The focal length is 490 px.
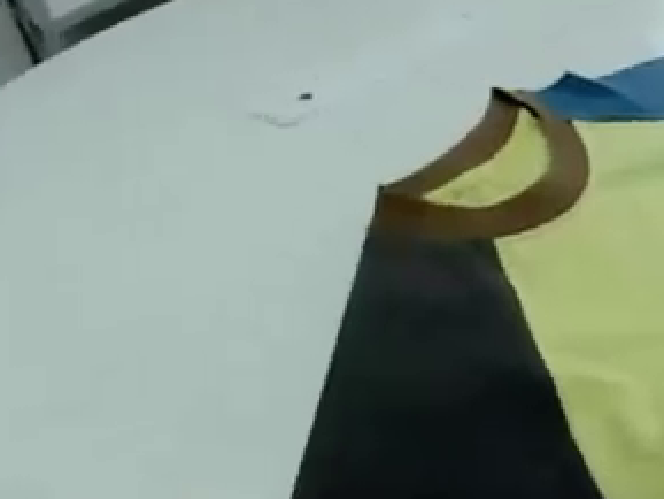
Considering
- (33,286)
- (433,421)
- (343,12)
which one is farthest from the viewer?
(343,12)

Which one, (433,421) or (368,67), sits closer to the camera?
(433,421)

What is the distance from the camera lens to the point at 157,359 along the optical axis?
0.557ft

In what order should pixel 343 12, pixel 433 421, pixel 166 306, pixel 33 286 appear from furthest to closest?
pixel 343 12
pixel 33 286
pixel 166 306
pixel 433 421

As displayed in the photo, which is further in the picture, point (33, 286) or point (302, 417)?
point (33, 286)

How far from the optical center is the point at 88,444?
14.5 centimetres

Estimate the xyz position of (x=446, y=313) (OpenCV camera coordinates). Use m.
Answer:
(0.039, 0.021, 0.161)

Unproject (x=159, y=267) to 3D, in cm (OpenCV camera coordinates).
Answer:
(-7.6, 0.7, 20.8)

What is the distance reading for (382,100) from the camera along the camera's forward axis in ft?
0.979

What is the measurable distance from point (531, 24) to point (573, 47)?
0.218 feet

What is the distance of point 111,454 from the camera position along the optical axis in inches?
5.56

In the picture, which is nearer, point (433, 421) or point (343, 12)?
point (433, 421)

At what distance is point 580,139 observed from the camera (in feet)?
0.757

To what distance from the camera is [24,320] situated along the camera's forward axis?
19.7cm

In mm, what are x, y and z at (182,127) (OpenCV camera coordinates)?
(-100, -84, 315)

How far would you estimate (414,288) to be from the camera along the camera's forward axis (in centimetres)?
17.1

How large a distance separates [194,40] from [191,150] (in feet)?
0.909

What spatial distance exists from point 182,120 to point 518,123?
219 mm

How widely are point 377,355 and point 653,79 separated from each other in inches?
12.36

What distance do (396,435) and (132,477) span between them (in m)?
0.085

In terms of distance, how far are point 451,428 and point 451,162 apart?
13.3 centimetres

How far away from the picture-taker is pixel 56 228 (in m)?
0.252

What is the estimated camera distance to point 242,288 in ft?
0.626
